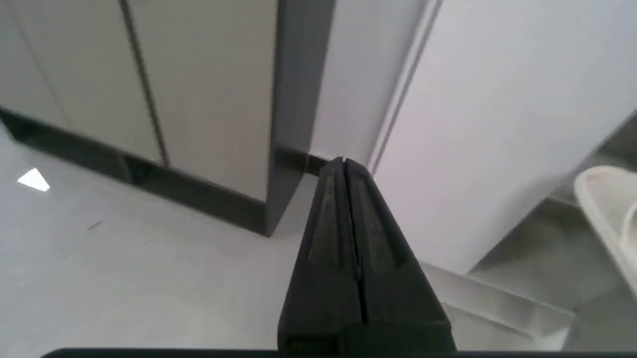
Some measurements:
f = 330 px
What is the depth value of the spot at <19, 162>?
approx. 89.7 cm
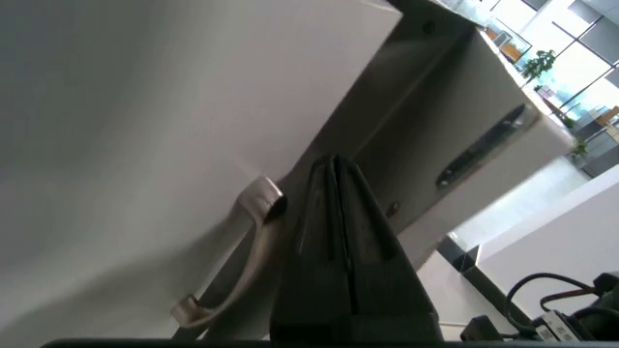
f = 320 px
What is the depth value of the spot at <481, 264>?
approx. 144.4 cm
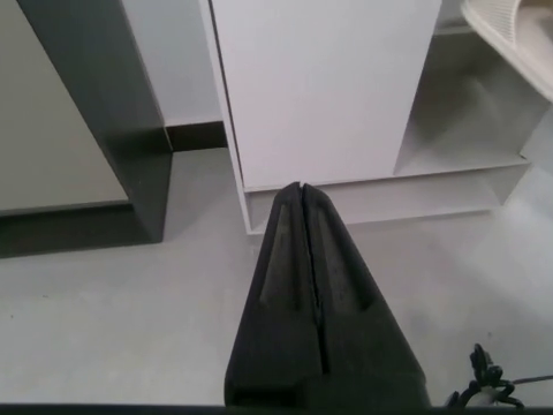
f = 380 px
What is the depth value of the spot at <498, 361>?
approx. 61.5 cm
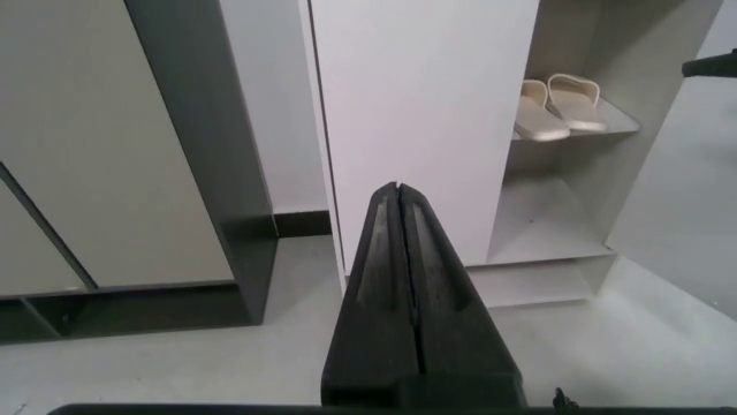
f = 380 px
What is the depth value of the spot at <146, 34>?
approx. 44.2 cm
